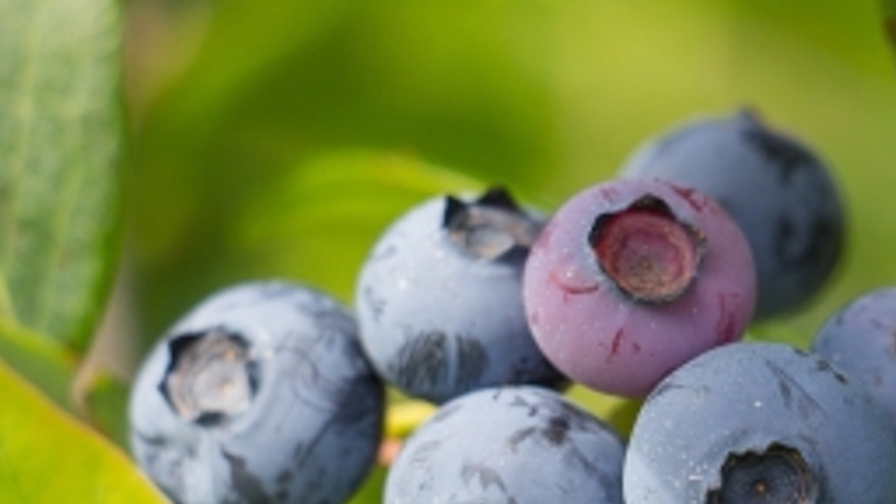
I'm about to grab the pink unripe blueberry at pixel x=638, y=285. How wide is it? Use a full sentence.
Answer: From the image, the width of the pink unripe blueberry at pixel x=638, y=285 is estimated at 1.4 centimeters.
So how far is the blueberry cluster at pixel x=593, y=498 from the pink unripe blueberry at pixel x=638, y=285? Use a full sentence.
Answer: The real-world distance between the blueberry cluster at pixel x=593, y=498 and the pink unripe blueberry at pixel x=638, y=285 is approximately 1.3 centimeters.
